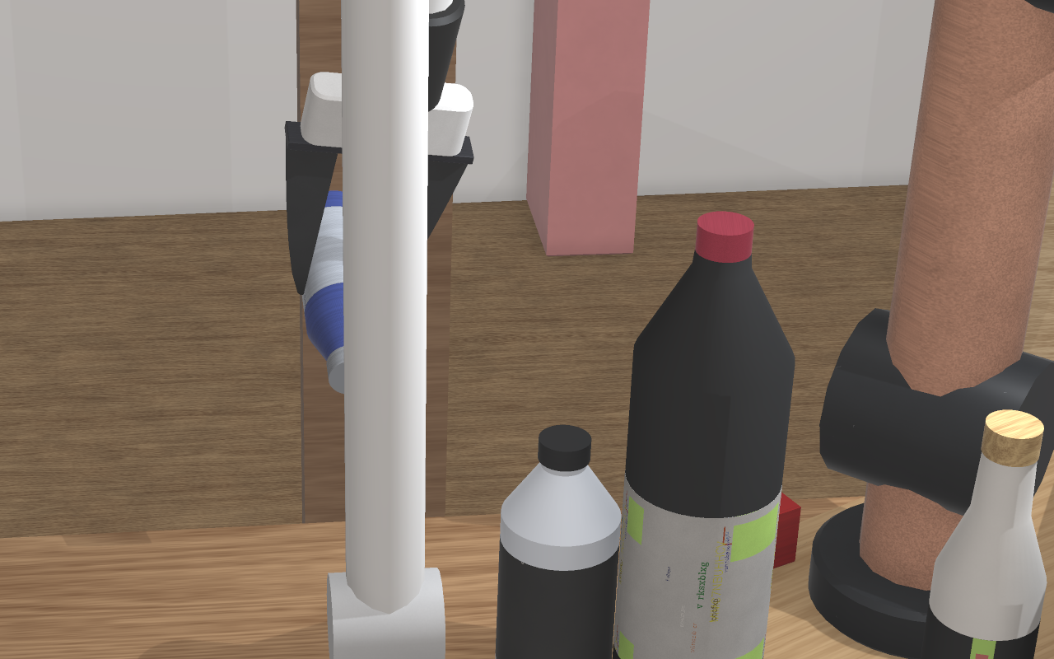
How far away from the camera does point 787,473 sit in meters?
3.249

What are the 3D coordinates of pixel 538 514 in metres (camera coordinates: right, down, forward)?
(0.007, 0.104, 1.244)

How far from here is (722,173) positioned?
4.116 m

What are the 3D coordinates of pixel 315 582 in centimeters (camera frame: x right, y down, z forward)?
(-13.4, 16.1, 140.1)

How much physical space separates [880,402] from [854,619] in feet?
0.466

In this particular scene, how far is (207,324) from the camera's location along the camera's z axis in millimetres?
3593

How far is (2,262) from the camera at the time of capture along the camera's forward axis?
3.763 meters

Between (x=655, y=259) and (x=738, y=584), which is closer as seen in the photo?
(x=738, y=584)

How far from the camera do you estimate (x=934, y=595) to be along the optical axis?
1.191 meters

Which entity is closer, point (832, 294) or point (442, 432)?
point (442, 432)

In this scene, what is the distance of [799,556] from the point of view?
4.747 ft

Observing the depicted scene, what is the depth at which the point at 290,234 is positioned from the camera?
52.34 inches

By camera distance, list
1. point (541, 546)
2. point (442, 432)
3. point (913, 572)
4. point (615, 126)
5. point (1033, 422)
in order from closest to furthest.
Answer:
point (1033, 422)
point (541, 546)
point (913, 572)
point (442, 432)
point (615, 126)

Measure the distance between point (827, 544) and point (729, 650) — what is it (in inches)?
7.00

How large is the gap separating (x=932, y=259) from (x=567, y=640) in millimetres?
303

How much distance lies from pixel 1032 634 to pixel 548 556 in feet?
0.880

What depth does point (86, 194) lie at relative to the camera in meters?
3.911

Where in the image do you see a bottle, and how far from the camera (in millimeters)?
(558,557), 1243 millimeters
